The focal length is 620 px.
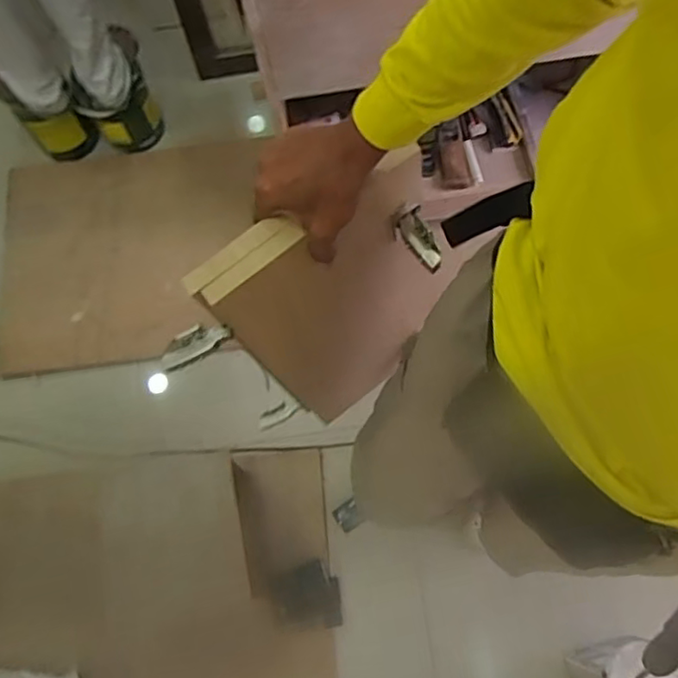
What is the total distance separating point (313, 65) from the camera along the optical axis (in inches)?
40.06

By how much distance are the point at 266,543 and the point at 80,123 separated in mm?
1144

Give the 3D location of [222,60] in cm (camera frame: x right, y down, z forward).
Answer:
(-32.0, -76.6, 178.5)

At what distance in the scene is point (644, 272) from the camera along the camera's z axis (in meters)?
0.304

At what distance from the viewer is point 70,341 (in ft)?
5.058

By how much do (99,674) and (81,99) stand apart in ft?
4.259

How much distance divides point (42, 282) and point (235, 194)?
1.741ft

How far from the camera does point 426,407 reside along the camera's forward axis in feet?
2.041

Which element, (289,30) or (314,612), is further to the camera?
(314,612)

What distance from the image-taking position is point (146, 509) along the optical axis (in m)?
1.158

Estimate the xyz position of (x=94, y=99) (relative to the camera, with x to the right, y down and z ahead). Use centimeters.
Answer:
(-58.9, -57.6, 156.9)

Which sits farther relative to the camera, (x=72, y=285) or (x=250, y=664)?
(x=72, y=285)

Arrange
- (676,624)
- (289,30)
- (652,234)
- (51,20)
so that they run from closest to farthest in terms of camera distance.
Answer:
(652,234)
(676,624)
(289,30)
(51,20)

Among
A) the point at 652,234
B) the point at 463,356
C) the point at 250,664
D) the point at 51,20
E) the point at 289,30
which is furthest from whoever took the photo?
the point at 51,20

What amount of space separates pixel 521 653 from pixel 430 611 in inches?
8.07

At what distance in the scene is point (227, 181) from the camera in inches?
65.31

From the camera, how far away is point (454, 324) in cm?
57.2

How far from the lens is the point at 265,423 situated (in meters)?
1.036

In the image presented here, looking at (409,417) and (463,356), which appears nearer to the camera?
(463,356)

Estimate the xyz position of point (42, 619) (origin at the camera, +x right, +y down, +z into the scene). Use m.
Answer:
(-0.612, 0.583, 1.288)

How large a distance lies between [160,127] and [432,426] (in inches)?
56.50

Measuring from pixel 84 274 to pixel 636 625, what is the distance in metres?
1.514

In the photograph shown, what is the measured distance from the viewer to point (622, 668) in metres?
1.014
